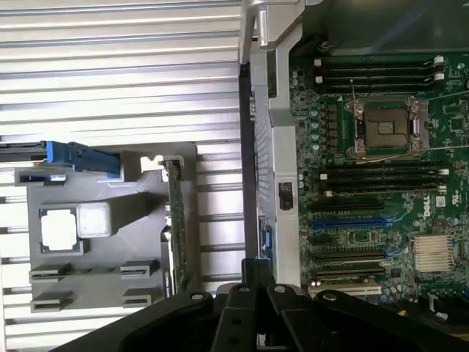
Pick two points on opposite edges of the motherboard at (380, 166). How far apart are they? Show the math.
True size ~ 30.5 cm
Endpoints: (378, 56), (384, 303)
Apparent size = sqrt((384 - 378)**2 + (303 - 56)**2) = 247 px
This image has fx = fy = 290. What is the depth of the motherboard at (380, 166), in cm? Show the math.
Depth = focal length * true size / apparent size = 290 * 30.5 / 247 = 35.8 cm
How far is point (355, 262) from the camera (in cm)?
35.6
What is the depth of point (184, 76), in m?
0.374
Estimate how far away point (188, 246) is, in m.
0.371
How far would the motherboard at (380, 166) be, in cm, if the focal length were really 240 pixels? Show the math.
Depth = focal length * true size / apparent size = 240 * 30.5 / 247 = 29.6 cm
